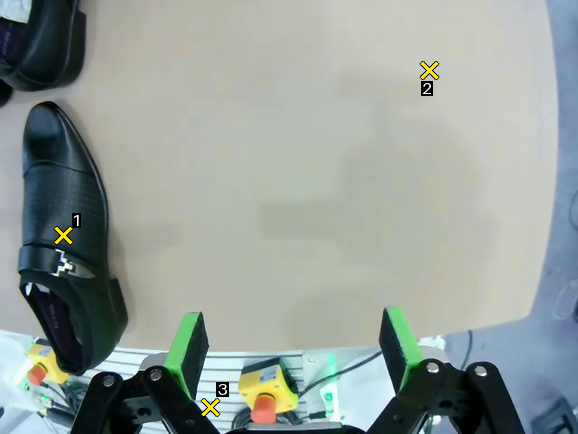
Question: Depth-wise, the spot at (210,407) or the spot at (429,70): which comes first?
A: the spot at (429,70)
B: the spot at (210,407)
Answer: A

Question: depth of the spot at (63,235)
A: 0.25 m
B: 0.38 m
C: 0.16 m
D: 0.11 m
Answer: A

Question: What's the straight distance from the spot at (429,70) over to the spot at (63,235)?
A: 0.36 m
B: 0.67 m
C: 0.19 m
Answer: A

